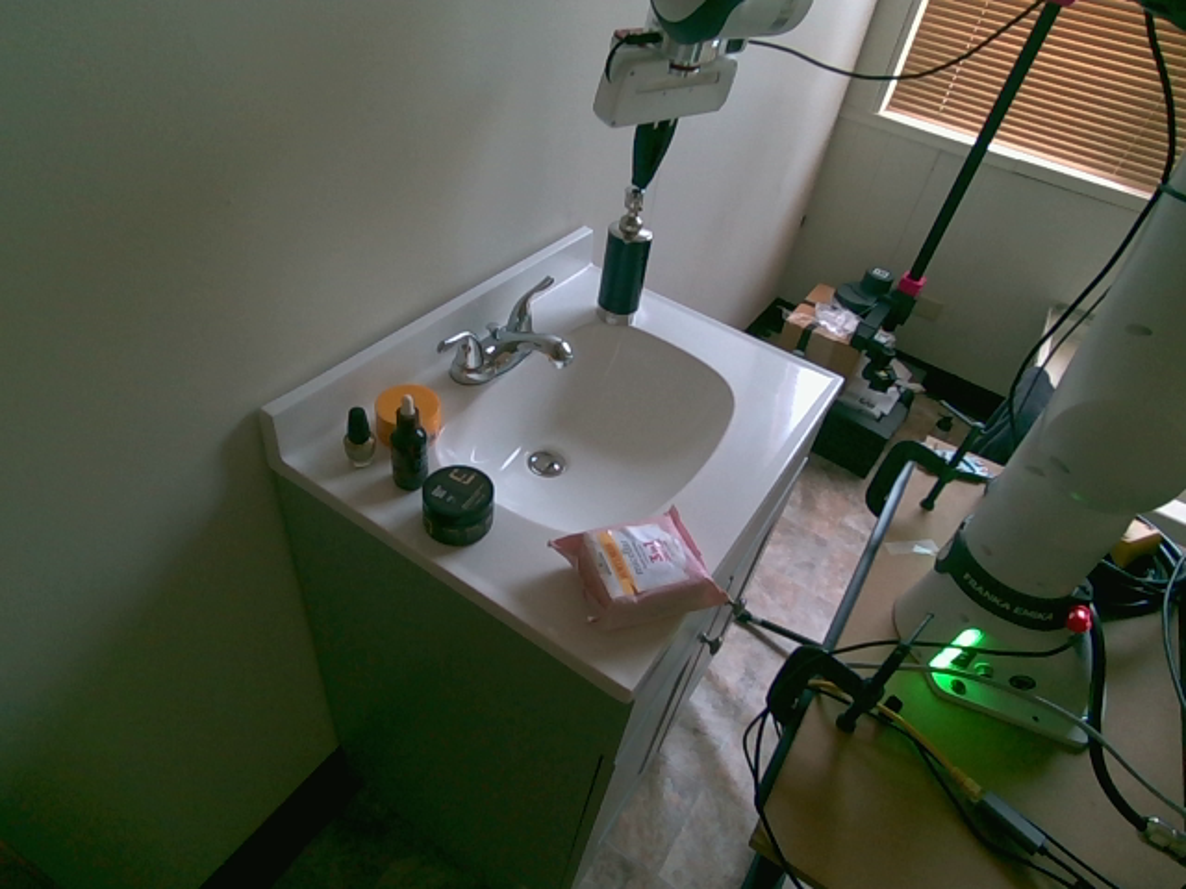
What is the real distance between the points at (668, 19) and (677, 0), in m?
0.021
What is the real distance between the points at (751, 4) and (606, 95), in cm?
19.5
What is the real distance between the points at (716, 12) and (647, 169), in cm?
28.8
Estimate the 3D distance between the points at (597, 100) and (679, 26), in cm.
16.9
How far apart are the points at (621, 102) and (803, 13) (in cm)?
20.6
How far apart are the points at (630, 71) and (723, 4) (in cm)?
16.9
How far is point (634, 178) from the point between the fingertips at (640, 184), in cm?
1.1
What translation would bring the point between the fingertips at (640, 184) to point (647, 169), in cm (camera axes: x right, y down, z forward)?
0.8, -0.9, -2.8
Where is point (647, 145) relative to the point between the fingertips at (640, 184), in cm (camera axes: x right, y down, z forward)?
0.6, -2.8, -5.8
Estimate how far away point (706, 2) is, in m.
0.659
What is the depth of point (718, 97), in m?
0.925
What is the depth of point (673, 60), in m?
0.831
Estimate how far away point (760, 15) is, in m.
0.704
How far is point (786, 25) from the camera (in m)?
0.742
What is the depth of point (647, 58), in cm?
81.0
